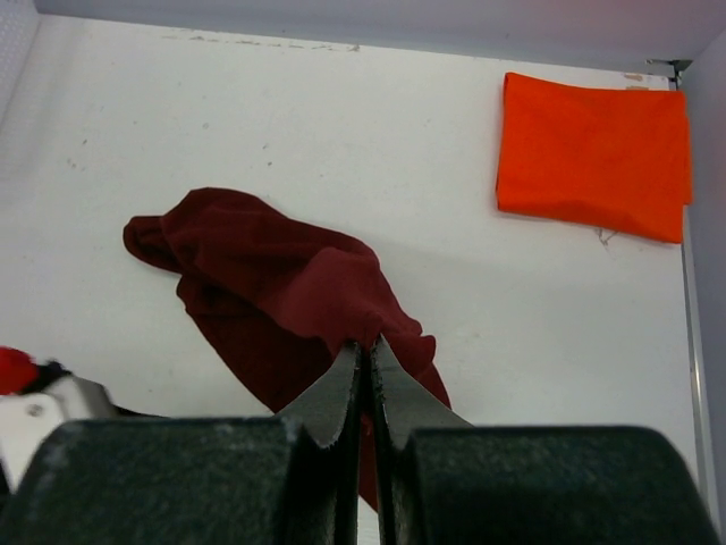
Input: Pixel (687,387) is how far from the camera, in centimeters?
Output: About 50.2 cm.
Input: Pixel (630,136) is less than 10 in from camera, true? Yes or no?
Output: no
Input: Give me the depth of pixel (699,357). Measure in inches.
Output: Roughly 20.4 in.
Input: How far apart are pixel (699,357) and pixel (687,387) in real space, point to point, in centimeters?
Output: roughly 4.5 cm
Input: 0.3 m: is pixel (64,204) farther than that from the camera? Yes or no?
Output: yes
